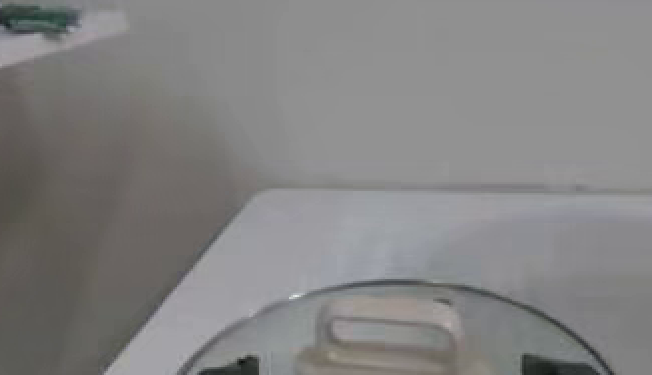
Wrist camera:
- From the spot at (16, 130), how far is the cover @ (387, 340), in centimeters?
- Somewhere around 62.3 cm.
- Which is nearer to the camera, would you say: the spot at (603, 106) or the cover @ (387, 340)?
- The cover @ (387, 340) is nearer the lens.
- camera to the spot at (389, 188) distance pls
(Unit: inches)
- 28.8 in.
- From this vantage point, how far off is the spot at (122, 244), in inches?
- I'd say 33.2 in.
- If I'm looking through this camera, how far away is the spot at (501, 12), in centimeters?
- Depth: 63.9 cm.
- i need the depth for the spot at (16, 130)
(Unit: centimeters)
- The spot at (16, 130) sits about 81.9 cm away.
